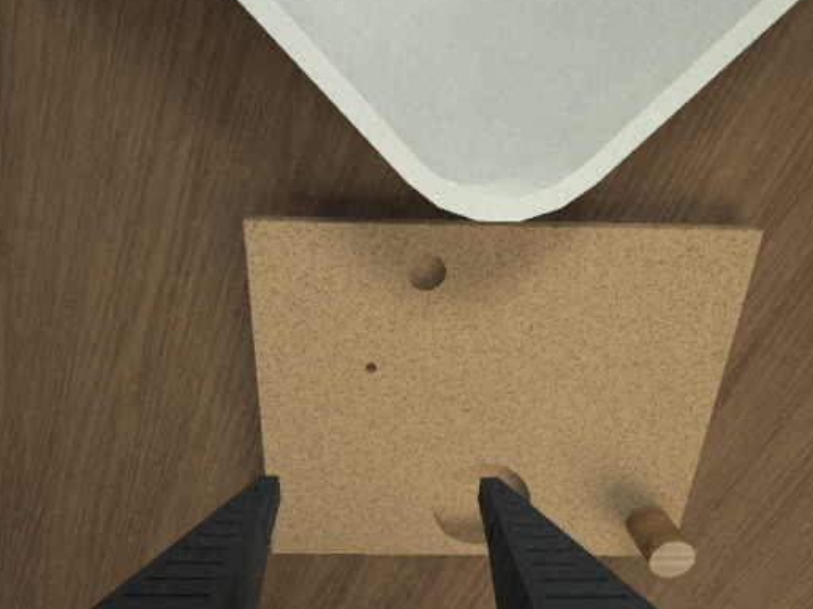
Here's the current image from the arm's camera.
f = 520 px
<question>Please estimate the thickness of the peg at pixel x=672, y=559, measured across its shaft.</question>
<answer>0.02 metres.</answer>
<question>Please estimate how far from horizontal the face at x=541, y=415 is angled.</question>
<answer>0 degrees.</answer>
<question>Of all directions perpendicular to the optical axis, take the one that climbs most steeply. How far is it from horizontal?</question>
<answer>17 degrees.</answer>
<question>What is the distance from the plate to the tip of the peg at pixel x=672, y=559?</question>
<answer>0.02 metres.</answer>
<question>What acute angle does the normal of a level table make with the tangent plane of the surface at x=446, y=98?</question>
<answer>90 degrees.</answer>
